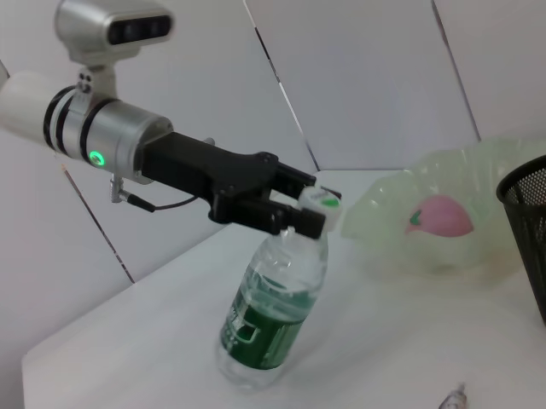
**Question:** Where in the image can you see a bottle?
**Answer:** column 269, row 316

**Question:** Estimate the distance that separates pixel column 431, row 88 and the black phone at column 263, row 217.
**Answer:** I'd need a view that shows the black phone, and this one doesn't.

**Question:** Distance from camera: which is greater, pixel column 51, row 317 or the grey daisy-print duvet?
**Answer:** I'd need a view that shows the grey daisy-print duvet, and this one doesn't.

